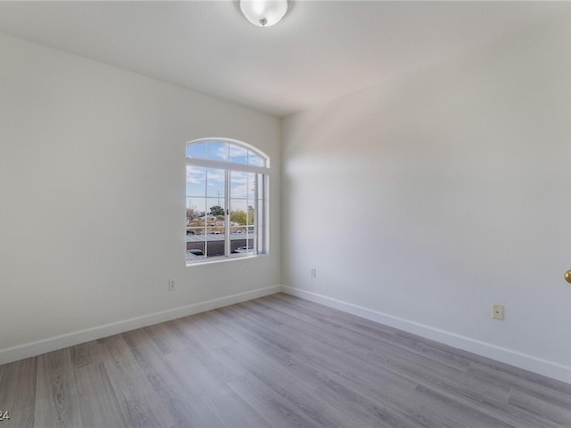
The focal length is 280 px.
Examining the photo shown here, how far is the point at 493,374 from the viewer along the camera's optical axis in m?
2.16

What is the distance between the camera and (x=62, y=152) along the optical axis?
242 cm

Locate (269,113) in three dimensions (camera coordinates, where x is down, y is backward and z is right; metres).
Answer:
(-1.48, -4.04, -0.24)

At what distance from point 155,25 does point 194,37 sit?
30 cm

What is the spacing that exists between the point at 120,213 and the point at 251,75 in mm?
1976

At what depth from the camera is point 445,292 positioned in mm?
2647

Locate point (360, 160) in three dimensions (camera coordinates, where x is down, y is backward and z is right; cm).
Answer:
(-63, -330, 87)

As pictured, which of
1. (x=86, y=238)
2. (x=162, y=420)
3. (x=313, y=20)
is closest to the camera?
(x=162, y=420)

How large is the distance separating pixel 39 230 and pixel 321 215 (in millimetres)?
2956

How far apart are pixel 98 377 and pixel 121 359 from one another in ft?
0.83

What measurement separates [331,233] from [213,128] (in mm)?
2013

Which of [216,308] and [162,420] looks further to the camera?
[216,308]

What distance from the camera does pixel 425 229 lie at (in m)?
2.78

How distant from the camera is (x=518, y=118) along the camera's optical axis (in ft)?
7.49

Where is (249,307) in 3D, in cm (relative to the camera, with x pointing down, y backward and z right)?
(120, -351, -46)

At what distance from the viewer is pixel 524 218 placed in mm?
2259

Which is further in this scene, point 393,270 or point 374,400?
point 393,270

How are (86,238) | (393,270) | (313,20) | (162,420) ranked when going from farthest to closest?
(393,270)
(86,238)
(313,20)
(162,420)

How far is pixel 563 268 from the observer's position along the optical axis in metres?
2.11

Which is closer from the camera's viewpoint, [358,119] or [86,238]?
[86,238]

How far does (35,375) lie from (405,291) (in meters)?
3.27

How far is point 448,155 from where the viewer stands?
2636mm

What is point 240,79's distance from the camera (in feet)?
9.87
